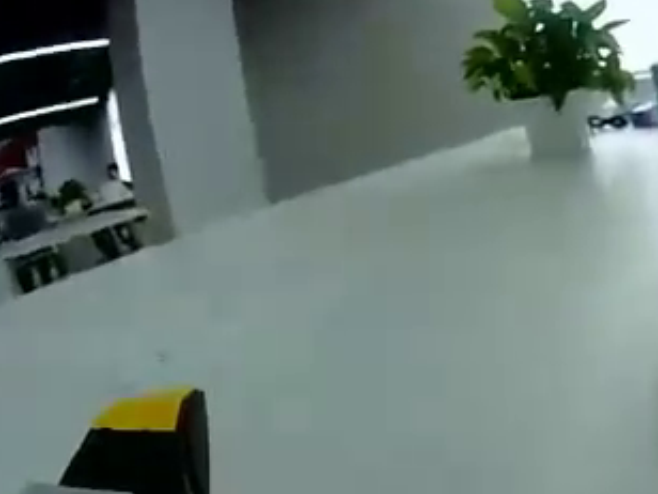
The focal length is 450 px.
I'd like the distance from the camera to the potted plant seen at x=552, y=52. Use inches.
28.7 in
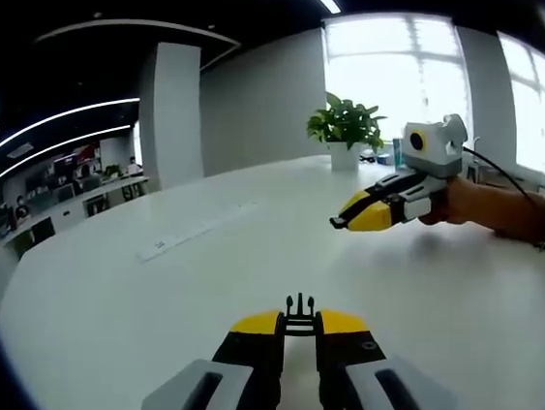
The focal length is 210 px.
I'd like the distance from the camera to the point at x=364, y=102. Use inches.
78.8 in
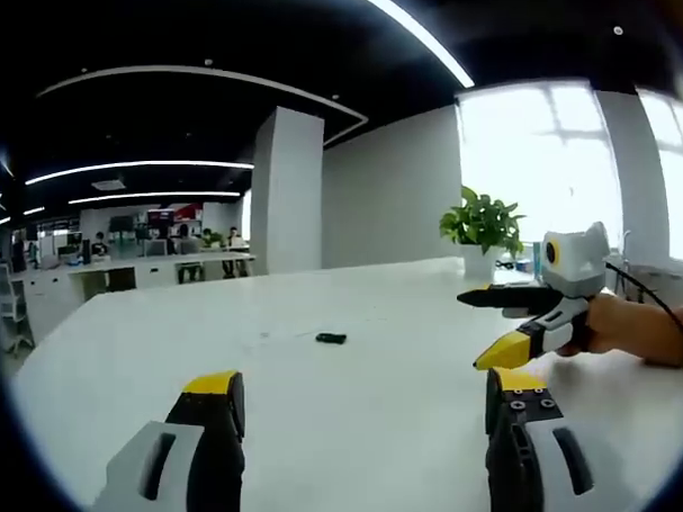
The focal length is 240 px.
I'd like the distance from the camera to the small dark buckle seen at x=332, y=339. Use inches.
12.5 in
